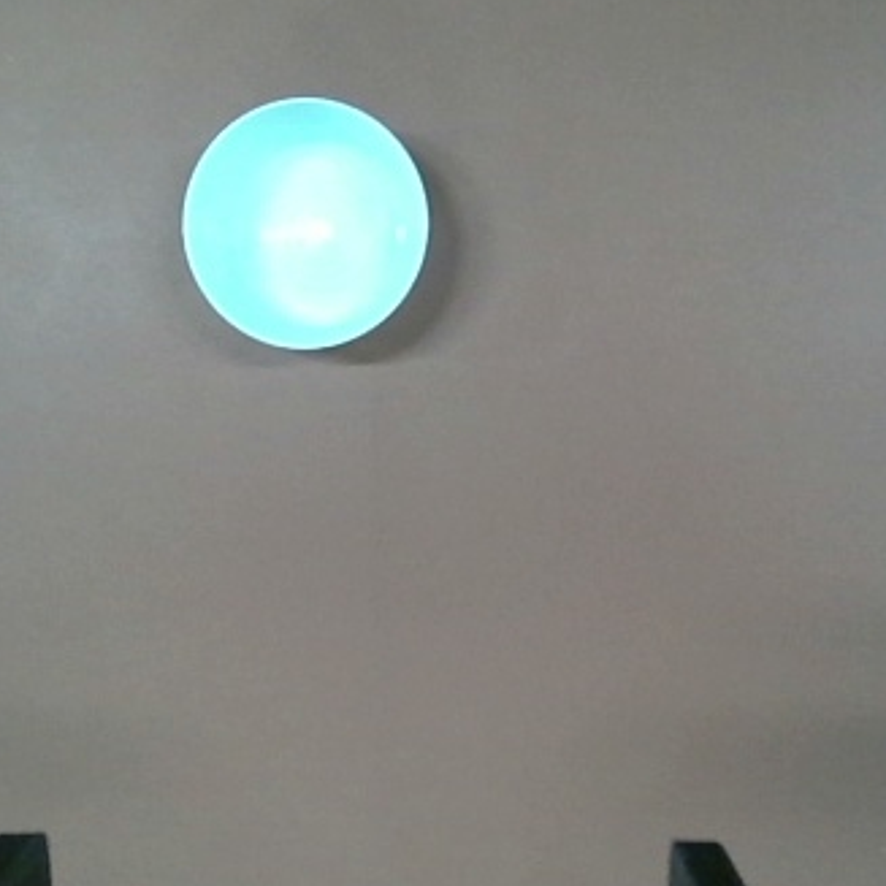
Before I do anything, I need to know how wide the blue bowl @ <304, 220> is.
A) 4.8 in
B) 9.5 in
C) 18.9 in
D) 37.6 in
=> A)
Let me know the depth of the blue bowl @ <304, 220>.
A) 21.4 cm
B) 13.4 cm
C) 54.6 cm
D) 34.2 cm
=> C)
